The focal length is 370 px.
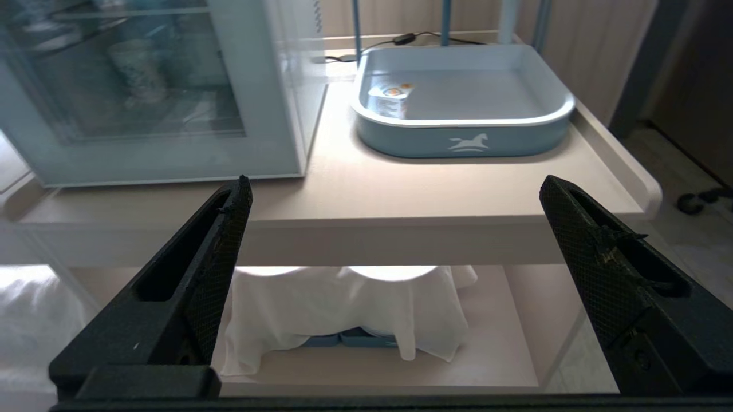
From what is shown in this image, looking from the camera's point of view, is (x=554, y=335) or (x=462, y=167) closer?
(x=462, y=167)

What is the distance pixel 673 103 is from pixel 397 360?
86.23 inches

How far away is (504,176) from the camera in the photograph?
0.513 meters

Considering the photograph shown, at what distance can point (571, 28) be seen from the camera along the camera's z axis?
0.958 meters

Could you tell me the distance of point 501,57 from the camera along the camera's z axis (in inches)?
30.84

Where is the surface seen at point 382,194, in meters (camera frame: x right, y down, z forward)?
(0.020, -0.016, 0.496)

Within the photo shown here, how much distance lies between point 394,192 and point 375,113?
16.8cm

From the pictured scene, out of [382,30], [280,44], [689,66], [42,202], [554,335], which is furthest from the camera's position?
[689,66]

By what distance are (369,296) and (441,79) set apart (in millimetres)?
466

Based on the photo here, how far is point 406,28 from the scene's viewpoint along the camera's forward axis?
975mm

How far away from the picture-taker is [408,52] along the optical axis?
789 mm

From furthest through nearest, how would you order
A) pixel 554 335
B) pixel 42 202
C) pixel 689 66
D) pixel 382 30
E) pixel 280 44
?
pixel 689 66
pixel 382 30
pixel 554 335
pixel 42 202
pixel 280 44

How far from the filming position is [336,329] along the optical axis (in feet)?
2.615

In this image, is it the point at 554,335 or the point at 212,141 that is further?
the point at 554,335

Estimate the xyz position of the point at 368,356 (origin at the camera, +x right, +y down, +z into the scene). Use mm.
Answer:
(2, 336, 833)

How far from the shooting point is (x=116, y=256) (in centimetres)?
53.0

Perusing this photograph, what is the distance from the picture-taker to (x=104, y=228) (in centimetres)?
49.1

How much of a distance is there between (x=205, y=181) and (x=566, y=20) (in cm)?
95.6

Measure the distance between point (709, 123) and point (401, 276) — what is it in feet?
6.646

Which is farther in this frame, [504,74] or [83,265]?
[504,74]

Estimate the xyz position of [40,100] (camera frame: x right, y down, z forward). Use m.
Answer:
(-0.397, -0.128, 0.452)

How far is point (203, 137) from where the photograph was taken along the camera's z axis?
0.480 meters

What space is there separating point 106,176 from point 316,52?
371 mm
